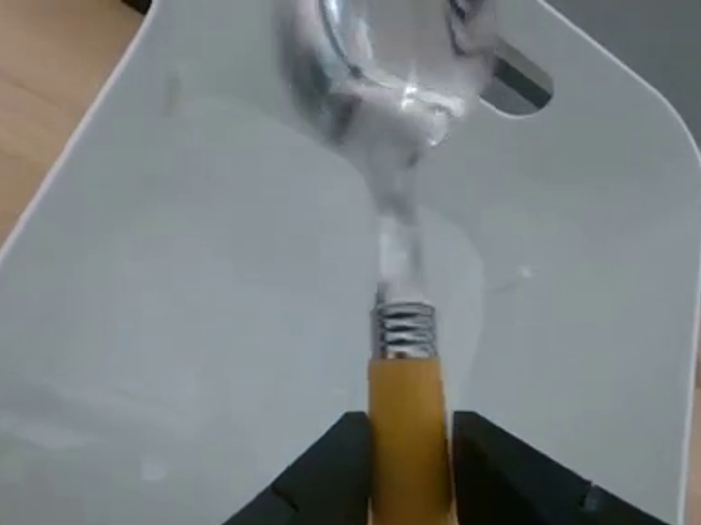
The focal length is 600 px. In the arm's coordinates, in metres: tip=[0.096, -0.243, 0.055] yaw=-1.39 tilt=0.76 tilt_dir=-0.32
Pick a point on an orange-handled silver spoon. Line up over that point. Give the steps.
Orange-handled silver spoon: pixel (407, 374)
Spot straight below the gripper: (409, 433)
Error right in the picture ≈ -0.005 m
Error up in the picture ≈ 0.009 m
Picture right, in the arm's axes = (cos(yaw), sin(yaw)) = (cos(-1.39), sin(-1.39)) = (0.180, -0.984)
Picture up, in the arm's axes = (-sin(yaw), cos(yaw)) = (0.984, 0.180)
Move = error right * picture right + error up * picture up = -0.005 * (0.180, -0.984) + 0.009 * (0.984, 0.180) = (0.008, 0.007) m
Target = tip + move = (0.096, -0.243) + (0.008, 0.007) = (0.104, -0.236) m
Distance to move = sqrt(0.008^2 + 0.007^2) = 0.011 m
Already lined up (within 0.02 m)? 0.011 < 0.02, so yes
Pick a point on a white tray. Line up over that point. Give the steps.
White tray: pixel (129, 403)
Spot straight below the gripper: (409, 433)
Error right in the picture ≈ -0.044 m
Error up in the picture ≈ 0.013 m
Picture right, in the arm's axes = (cos(yaw), sin(yaw)) = (cos(-1.39), sin(-1.39)) = (0.180, -0.984)
Picture up, in the arm's axes = (-sin(yaw), cos(yaw)) = (0.984, 0.180)
Move = error right * picture right + error up * picture up = -0.044 * (0.180, -0.984) + 0.013 * (0.984, 0.180) = (0.005, 0.046) m
Target = tip + move = (0.096, -0.243) + (0.005, 0.046) = (0.101, -0.197) m
Distance to move = sqrt(0.005^2 + 0.046^2) = 0.046 m
Already lined up (within 0.02 m)? 0.046 >= 0.02, so no
